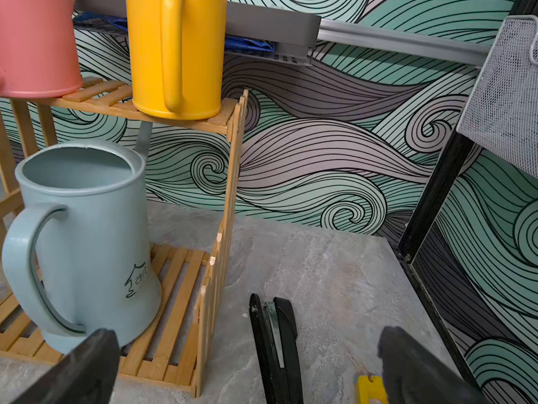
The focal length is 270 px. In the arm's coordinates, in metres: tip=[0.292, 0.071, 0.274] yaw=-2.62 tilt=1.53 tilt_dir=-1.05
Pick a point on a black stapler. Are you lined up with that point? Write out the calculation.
Black stapler: pixel (276, 350)
Going straight down, the gripper lands: below the image
Error right in the image: about 0.071 m
Error up in the image: about 0.155 m
Image right, in the arm's axes = (cos(yaw), sin(yaw)) = (cos(-2.62), sin(-2.62)) = (-0.867, -0.498)
Image up, in the arm's axes = (-sin(yaw), cos(yaw)) = (0.498, -0.867)
Move = error right * image right + error up * image up = 0.071 * (-0.867, -0.498) + 0.155 * (0.498, -0.867) = (0.016, -0.170) m
New position = tip + move = (0.292, 0.071) + (0.016, -0.170) = (0.308, -0.099) m
Distance to move = sqrt(0.016^2 + (-0.170)^2) = 0.171 m
Lined up (within 0.02 m)? 0.171 >= 0.02, so no
